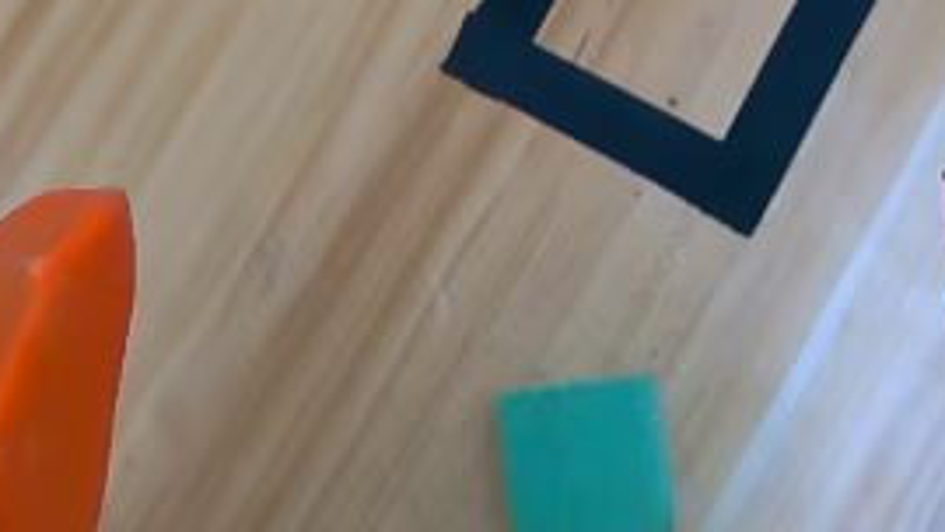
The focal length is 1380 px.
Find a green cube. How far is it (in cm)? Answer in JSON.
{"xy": [582, 446], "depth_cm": 34.6}
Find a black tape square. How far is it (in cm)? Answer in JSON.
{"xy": [729, 176], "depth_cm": 39.1}
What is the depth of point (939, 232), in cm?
37.8
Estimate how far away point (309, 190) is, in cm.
41.3
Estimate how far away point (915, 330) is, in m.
0.38
